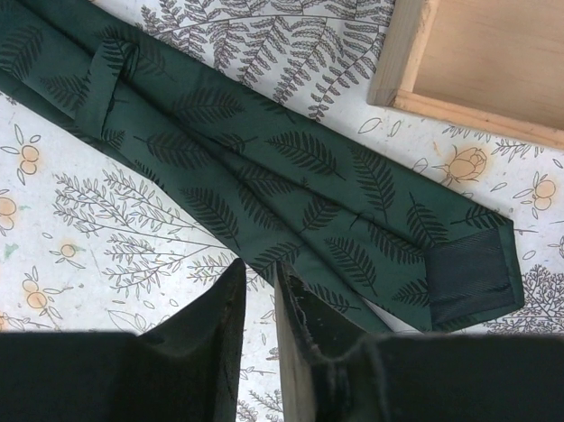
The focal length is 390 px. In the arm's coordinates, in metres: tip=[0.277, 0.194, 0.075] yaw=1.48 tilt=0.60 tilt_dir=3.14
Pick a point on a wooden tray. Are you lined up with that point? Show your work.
Wooden tray: at (513, 68)
Spot straight below the gripper: (268, 224)
Offset right in the picture ≈ 0.118 m
Offset up in the picture ≈ 0.077 m
Picture right, in the arm's axes = (cos(yaw), sin(yaw)) = (cos(1.48), sin(1.48)) = (0.091, 0.996)
Picture up, in the arm's axes = (-sin(yaw), cos(yaw)) = (-0.996, 0.091)
Move = offset right · picture right + offset up · picture up = 0.118 · (0.091, 0.996) + 0.077 · (-0.996, 0.091) = (-0.066, 0.125) m
Goal = tip + move = (0.277, 0.194) + (-0.066, 0.125) = (0.211, 0.319) m
Length of the move = √((-0.066)² + 0.125²) = 0.141 m
Lined up (within 0.02 m)? 0.141 ≥ 0.02, so no
